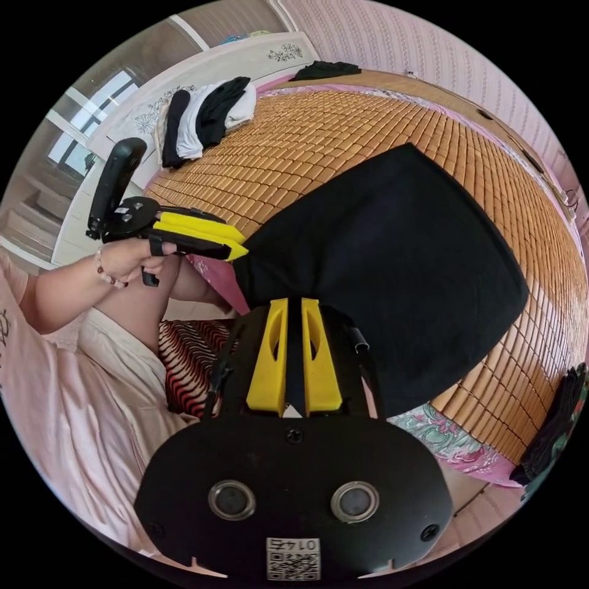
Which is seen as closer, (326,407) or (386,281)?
(326,407)

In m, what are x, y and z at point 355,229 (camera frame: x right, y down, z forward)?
(0.065, -0.079, 0.174)

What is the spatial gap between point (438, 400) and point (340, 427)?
0.845 feet

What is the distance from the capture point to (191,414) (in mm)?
268

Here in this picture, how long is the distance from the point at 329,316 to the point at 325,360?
3.2cm

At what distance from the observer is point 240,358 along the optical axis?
77mm

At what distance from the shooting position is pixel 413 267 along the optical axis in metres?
0.17

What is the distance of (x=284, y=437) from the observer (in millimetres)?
43

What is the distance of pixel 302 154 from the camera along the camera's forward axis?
0.31 meters

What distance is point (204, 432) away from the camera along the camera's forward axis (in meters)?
0.04

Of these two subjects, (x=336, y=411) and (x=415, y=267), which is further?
(x=415, y=267)

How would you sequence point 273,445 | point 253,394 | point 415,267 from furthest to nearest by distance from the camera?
point 415,267 → point 253,394 → point 273,445

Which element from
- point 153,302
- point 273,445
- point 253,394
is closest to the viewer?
point 273,445

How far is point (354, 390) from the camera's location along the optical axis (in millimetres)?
63

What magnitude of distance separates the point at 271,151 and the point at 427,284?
0.46 meters

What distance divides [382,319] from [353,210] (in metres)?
0.13

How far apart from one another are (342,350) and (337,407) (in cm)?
2.9

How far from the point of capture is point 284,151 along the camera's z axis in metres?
0.33

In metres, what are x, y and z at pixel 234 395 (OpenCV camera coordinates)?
(-0.024, 0.037, 0.061)

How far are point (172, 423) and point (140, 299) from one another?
284mm

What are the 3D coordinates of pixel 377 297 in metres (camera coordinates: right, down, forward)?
(0.086, -0.004, 0.172)

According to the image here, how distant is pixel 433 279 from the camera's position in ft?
0.51

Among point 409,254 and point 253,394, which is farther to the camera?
point 409,254
